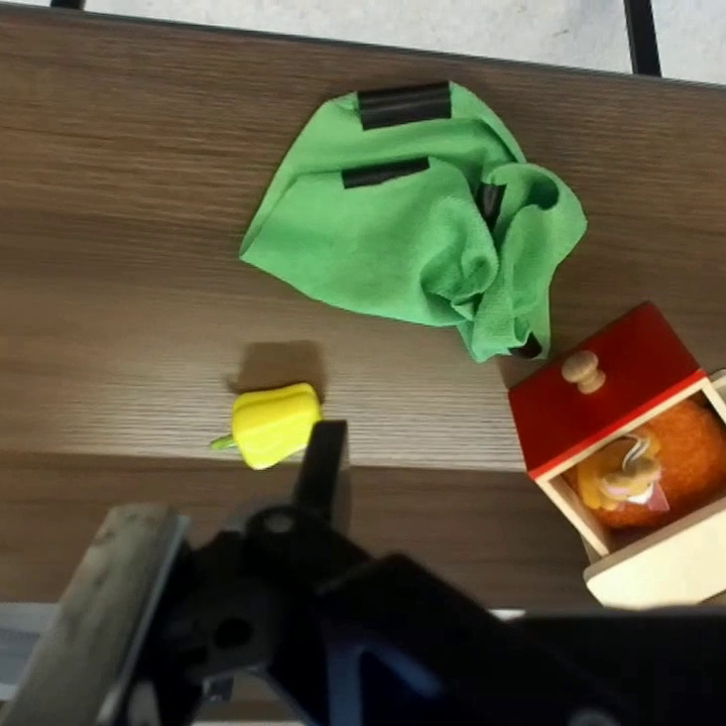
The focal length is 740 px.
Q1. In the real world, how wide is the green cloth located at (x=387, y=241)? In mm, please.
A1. 168

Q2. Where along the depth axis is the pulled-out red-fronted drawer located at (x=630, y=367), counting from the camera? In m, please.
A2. 0.451

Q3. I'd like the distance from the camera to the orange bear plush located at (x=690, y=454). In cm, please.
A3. 46.4

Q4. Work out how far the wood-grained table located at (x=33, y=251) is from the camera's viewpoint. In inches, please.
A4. 17.3

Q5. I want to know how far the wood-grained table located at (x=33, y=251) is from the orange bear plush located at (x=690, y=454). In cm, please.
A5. 41.8

